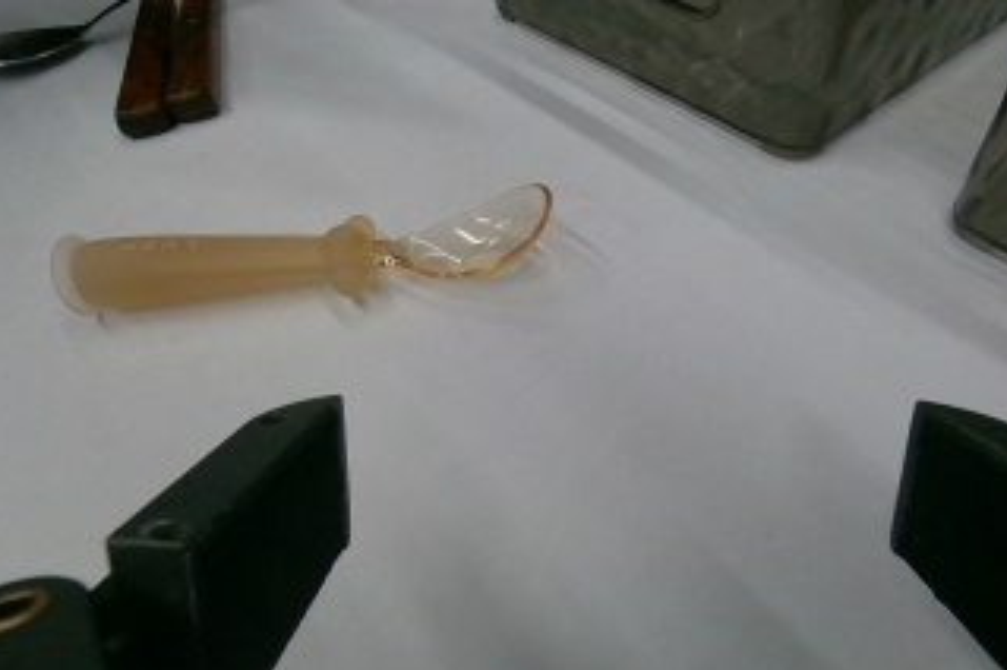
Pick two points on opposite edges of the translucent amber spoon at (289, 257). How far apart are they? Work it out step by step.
True size ≈ 13.1 cm
Edge pixels: (54, 285), (540, 229)
Apparent size = sqrt((540 - 54)^2 + (285 - 229)^2) = 489 px
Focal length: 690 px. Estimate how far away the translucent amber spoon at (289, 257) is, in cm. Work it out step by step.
Depth = focal length * true size / apparent size = 690 * 13.1 / 489 = 18.5 cm
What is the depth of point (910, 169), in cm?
19.4
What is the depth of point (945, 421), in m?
0.086
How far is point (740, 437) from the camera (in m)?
0.147
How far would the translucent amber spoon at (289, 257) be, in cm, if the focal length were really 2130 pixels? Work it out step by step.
Depth = focal length * true size / apparent size = 2130 * 13.1 / 489 = 57.1 cm
